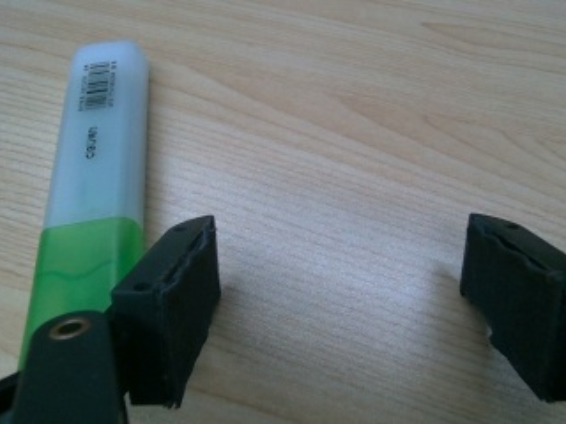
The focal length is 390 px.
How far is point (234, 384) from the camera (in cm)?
9.4
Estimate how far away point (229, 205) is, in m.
0.120
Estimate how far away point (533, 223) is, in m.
0.116
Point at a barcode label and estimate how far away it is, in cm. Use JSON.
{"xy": [98, 82], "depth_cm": 12.5}
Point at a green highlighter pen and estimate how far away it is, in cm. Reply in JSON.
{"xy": [91, 251], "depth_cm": 9.4}
